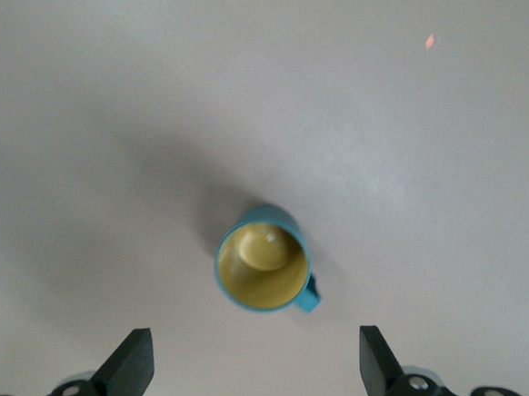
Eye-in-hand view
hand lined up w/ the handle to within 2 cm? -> nope
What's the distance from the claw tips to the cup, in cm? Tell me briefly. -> Distance is 20.1 cm.
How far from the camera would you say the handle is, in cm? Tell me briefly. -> Around 30.3 cm.
